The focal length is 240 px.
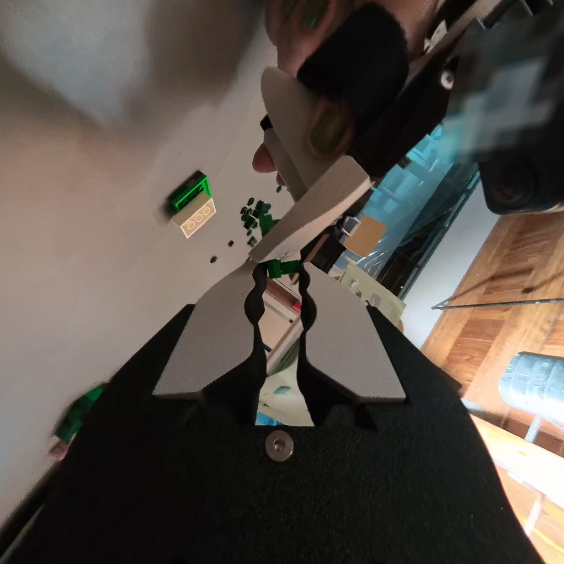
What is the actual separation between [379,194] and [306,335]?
512.6cm

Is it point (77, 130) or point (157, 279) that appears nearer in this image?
point (77, 130)

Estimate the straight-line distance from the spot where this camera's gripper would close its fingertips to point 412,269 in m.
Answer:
4.765

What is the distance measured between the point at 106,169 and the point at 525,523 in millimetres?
3443

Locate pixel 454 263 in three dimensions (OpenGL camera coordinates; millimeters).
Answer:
(3057, 331, -4199)

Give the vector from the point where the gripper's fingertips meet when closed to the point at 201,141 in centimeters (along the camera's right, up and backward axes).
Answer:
(-5.3, 8.3, -1.2)

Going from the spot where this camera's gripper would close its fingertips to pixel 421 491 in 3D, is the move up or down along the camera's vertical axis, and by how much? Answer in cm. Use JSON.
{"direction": "down", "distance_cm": 4.8}

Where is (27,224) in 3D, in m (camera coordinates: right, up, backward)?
(-0.106, 0.024, -0.098)

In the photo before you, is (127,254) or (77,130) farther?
(127,254)

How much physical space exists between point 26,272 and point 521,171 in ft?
0.821

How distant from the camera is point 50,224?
106 millimetres

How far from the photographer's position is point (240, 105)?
0.543 ft

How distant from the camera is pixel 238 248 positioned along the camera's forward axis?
0.368 meters

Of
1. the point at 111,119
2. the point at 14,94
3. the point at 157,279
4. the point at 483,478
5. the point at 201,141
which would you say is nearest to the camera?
the point at 483,478

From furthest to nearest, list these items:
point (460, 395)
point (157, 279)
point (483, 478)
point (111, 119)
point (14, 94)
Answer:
point (460, 395) > point (157, 279) > point (111, 119) > point (14, 94) > point (483, 478)

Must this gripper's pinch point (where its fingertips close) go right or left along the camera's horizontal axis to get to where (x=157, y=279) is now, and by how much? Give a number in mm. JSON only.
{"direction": "left", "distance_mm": 114}

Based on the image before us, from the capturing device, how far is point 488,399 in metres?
2.568

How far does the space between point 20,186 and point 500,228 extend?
5.883 m

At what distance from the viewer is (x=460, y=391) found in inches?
126.65

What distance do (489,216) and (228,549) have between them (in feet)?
19.176

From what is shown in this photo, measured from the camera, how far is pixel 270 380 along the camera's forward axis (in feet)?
1.518

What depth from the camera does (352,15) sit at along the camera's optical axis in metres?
0.078

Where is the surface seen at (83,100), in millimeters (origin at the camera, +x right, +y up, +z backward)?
(-74, 68, -89)

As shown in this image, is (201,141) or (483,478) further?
(201,141)

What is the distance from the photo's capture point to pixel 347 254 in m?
4.323

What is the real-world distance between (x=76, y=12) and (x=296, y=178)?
0.095 metres

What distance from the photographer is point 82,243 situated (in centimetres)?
12.6
